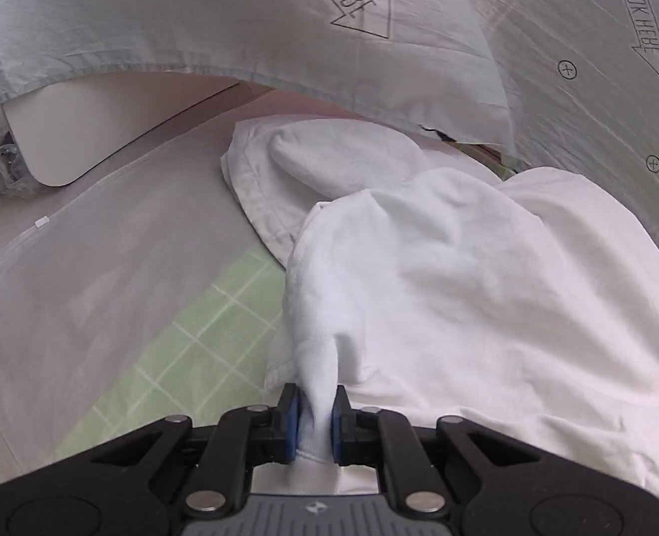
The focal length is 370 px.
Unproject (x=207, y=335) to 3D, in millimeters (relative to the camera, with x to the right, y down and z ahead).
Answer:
(-94, 51, 274)

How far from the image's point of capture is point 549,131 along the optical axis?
0.44m

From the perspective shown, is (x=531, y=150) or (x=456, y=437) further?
(x=531, y=150)

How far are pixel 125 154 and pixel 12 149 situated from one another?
145 mm

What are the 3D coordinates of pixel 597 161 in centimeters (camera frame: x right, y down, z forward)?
(38.8, -16.3, 42.6)

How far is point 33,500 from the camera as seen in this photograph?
42mm

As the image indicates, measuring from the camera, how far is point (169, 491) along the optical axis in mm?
64

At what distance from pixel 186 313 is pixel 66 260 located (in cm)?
14.1

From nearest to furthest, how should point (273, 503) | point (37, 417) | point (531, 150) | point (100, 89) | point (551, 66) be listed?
point (273, 503) < point (37, 417) < point (100, 89) < point (551, 66) < point (531, 150)

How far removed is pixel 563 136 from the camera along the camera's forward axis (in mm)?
433

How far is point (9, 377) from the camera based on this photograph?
0.704 feet

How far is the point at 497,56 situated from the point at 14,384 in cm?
63.3

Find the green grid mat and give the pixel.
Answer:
[176, 356]

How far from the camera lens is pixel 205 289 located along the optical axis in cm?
29.7

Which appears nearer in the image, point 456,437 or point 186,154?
point 456,437

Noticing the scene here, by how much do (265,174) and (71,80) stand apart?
23.6 centimetres

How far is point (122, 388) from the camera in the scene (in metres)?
0.24

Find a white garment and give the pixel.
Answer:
[455,291]

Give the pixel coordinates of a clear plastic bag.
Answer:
(67, 281)

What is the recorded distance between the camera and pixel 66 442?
201 mm
